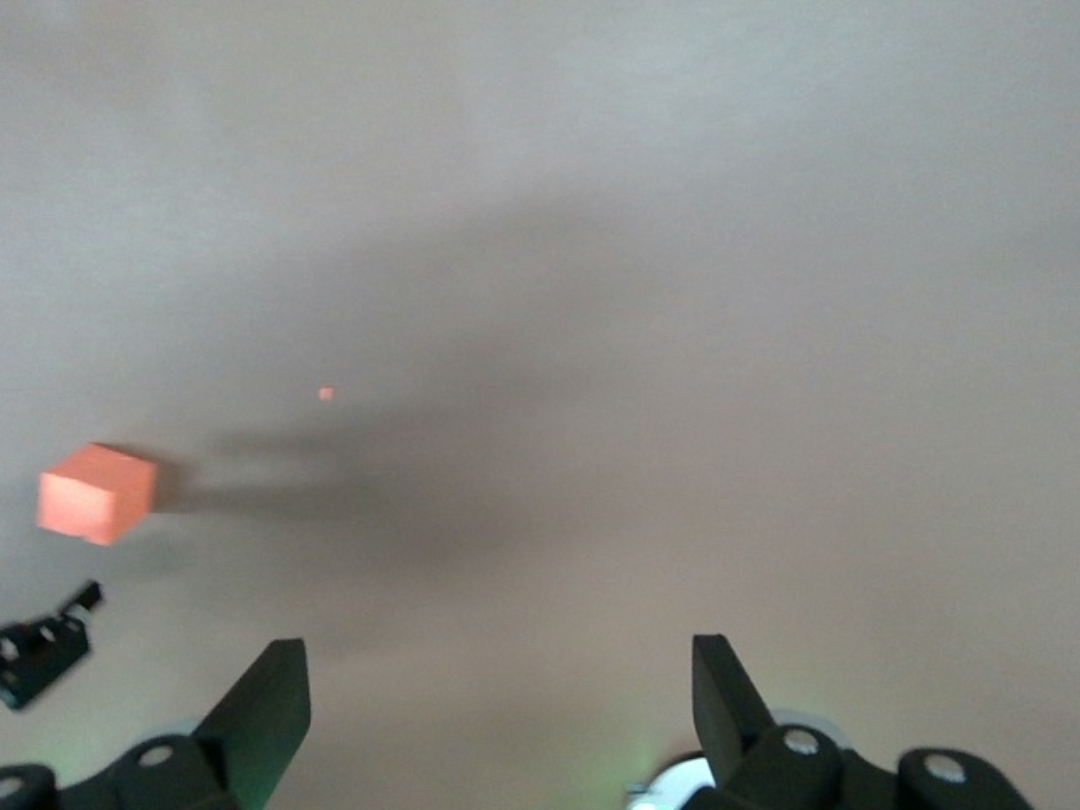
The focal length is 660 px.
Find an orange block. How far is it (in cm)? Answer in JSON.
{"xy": [95, 496], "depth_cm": 56.9}
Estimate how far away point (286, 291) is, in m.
0.551
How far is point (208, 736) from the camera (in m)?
0.114
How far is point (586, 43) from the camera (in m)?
0.460
